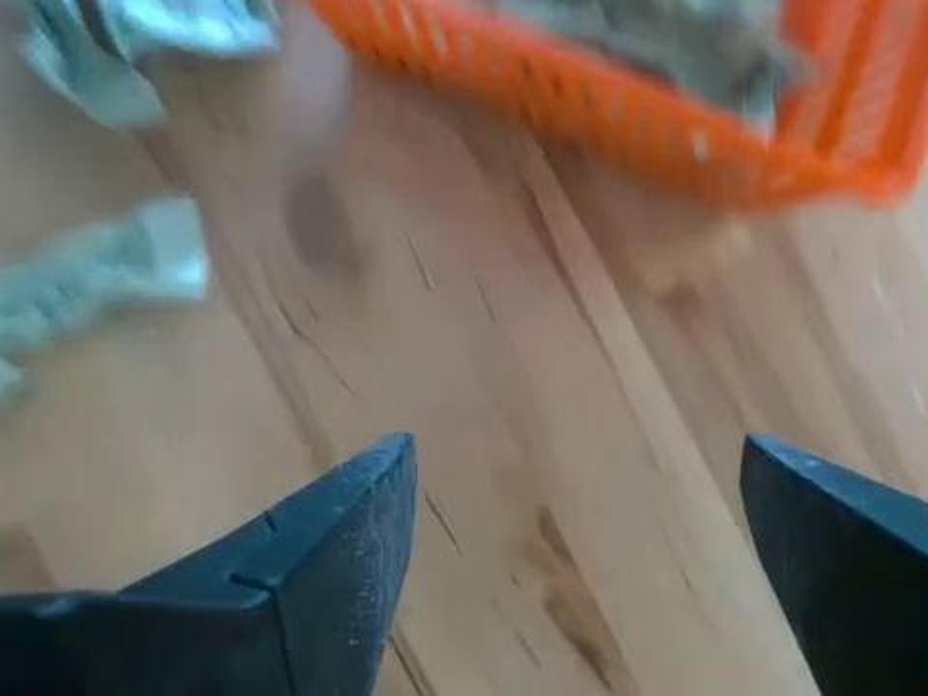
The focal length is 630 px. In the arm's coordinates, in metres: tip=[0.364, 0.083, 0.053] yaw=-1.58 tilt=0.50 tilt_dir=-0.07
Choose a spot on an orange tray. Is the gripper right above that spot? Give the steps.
Orange tray: at (673, 136)
Going straight down, the gripper lands at: (559, 448)
Error right in the picture ≈ 0.023 m
Error up in the picture ≈ 0.072 m
Picture right, in the arm's axes = (cos(yaw), sin(yaw)) = (cos(-1.58), sin(-1.58)) = (-0.009, -1.000)
Picture up, in the arm's axes = (-sin(yaw), cos(yaw)) = (1.000, -0.009)
Move = error right × picture right + error up × picture up = 0.023 × (-0.009, -1.000) + 0.072 × (1.000, -0.009) = (0.072, -0.024) m
Goal = tip + move = (0.364, 0.083) + (0.072, -0.024) = (0.436, 0.059) m
Length of the move = √(0.072² + (-0.024)²) = 0.076 m
Lined up (within 0.02 m)? 0.076 ≥ 0.02, so no
